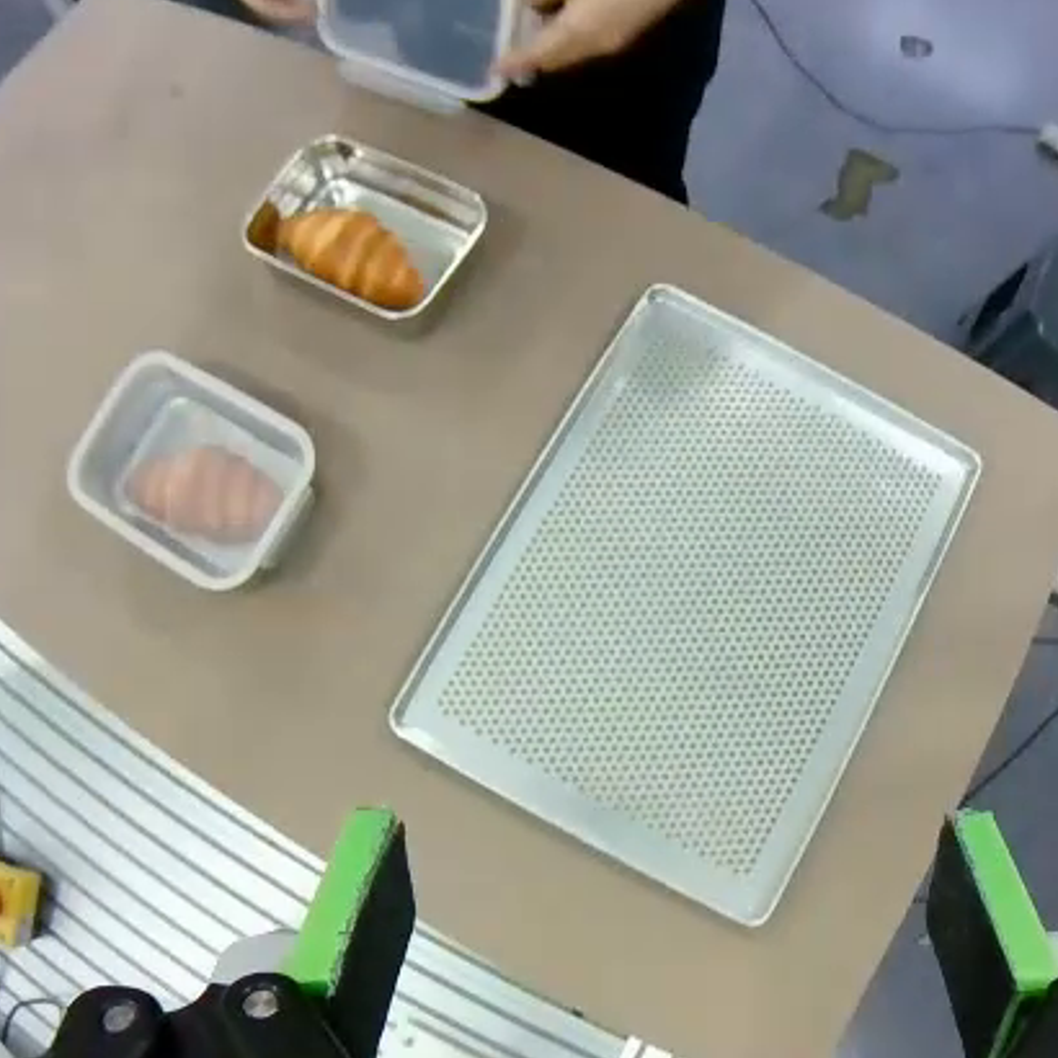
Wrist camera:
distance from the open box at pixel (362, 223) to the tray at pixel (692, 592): 39.5 cm
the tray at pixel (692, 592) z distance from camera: 68.8 cm
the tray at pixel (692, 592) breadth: 30.6 cm
